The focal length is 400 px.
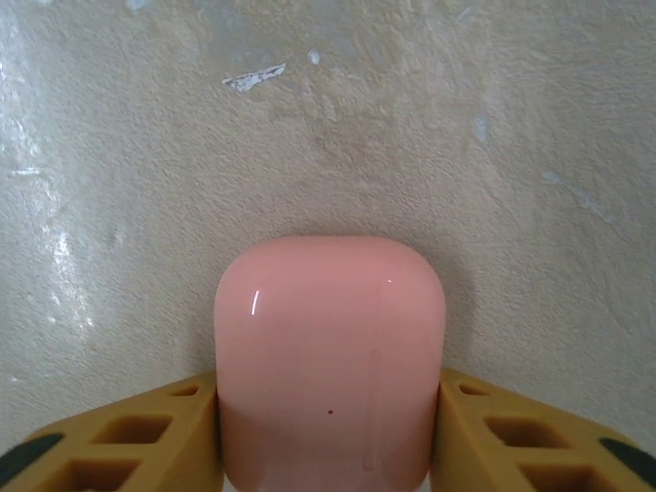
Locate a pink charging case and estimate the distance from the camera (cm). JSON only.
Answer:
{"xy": [330, 308], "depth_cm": 7.0}

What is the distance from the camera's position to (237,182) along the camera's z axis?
0.08 meters

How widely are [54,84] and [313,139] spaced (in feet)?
0.17

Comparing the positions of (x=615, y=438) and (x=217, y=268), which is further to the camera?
(x=217, y=268)

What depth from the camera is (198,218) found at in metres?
0.09

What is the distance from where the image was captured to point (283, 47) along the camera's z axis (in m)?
0.08

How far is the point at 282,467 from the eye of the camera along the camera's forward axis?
0.08 meters

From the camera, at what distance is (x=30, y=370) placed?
9.2cm

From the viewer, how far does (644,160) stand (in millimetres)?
87

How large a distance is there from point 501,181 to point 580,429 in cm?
4.9

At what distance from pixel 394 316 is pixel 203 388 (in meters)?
0.04

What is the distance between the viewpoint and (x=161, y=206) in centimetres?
8.4

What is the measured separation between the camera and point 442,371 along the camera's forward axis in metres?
0.09

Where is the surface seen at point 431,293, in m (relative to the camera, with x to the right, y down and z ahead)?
(0.019, 0.009, 0.074)

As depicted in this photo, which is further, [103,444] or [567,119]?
[567,119]

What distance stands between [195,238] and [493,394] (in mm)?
68

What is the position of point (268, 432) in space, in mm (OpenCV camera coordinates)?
(-11, 35, 74)
